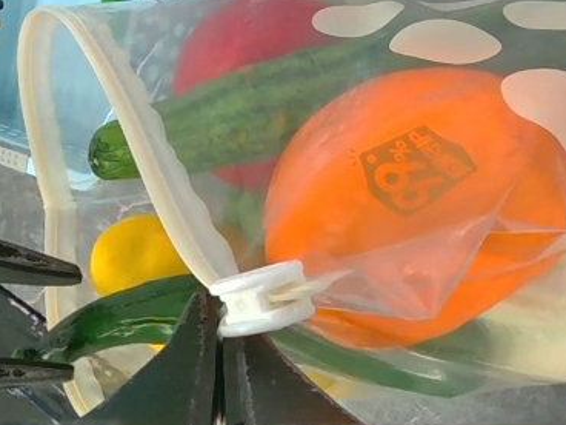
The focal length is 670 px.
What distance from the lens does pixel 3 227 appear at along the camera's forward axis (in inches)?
20.81

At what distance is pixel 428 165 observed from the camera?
0.165 meters

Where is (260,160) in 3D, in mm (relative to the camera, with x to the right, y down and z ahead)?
(-6, -12, 161)

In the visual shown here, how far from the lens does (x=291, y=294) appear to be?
0.417 ft

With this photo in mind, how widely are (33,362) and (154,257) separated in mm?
58

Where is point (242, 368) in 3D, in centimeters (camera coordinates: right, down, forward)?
(-0.6, 2.3, 9.8)

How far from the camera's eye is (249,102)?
172mm

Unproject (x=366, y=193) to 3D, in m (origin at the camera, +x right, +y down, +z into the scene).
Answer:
(0.019, -0.004, 0.157)

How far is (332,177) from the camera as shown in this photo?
15.7 centimetres

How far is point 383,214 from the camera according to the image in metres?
0.155

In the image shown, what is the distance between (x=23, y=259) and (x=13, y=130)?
327 millimetres

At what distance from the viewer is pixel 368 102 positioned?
174 millimetres

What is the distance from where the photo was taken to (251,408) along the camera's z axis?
0.083 m

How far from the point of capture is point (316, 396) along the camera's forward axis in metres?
0.088
